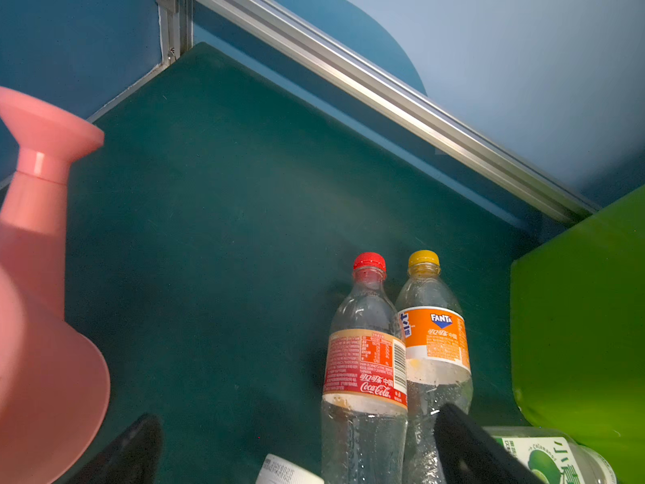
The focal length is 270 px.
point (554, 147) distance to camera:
39 centimetres
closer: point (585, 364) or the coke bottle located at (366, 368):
the coke bottle located at (366, 368)
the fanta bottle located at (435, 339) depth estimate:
23 centimetres
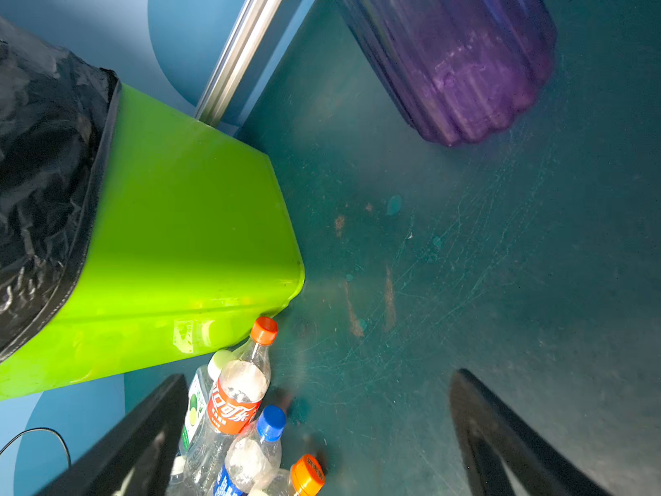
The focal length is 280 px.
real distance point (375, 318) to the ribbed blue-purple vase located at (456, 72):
20 centimetres
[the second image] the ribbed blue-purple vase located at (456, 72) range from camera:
16 centimetres
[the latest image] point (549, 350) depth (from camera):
20 centimetres
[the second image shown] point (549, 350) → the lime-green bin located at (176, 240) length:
29 centimetres
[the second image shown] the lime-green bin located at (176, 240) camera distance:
23 centimetres
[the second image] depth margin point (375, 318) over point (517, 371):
7 centimetres
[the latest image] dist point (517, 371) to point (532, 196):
11 centimetres
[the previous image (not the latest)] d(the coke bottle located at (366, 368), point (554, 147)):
39 centimetres
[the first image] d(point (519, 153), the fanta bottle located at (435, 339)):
31 centimetres
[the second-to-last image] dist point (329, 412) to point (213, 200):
21 centimetres
